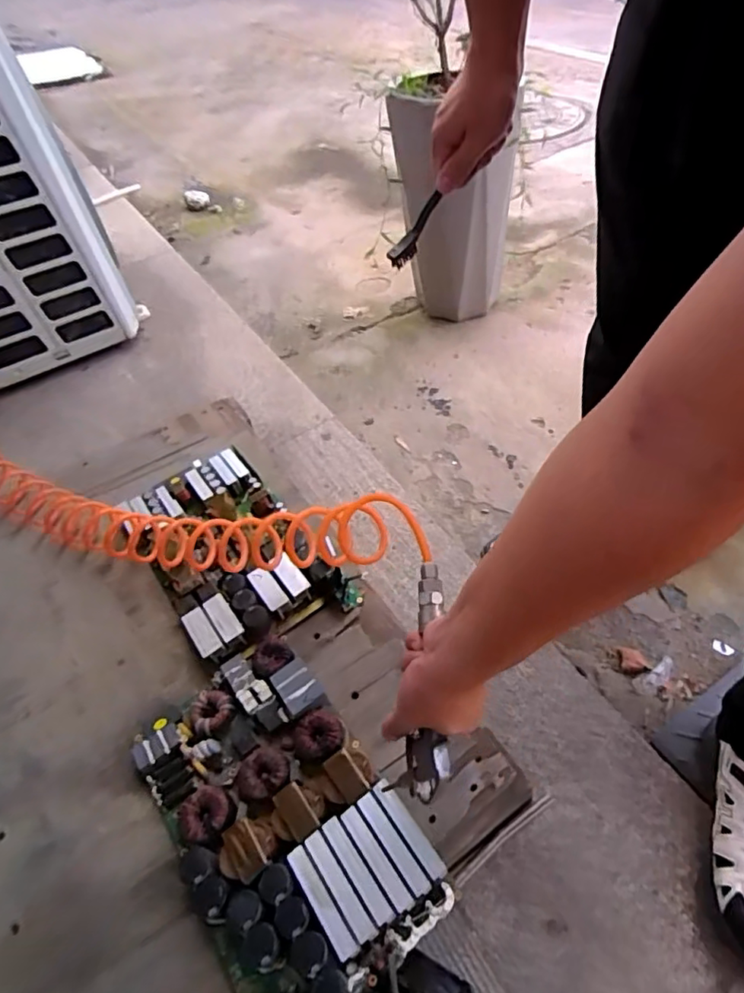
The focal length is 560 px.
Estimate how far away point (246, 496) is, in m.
0.751
